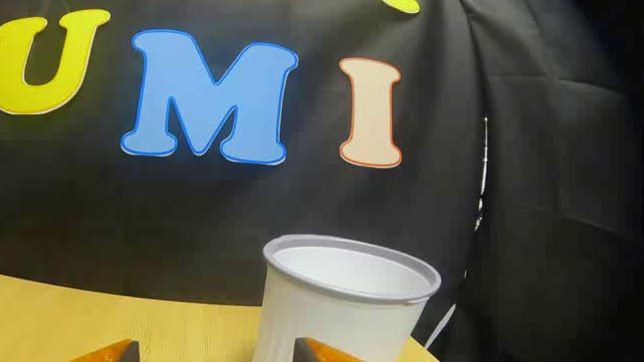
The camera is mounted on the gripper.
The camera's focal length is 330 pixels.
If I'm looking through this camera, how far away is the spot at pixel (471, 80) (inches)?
About 33.7 in

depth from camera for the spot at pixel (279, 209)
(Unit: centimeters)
About 62.9 cm

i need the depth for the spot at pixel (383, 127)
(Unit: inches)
About 28.2 in

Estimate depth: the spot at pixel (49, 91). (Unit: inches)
About 16.3 in

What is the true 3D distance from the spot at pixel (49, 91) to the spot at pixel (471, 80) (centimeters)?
About 107.0 cm

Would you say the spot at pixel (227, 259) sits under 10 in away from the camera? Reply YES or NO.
NO

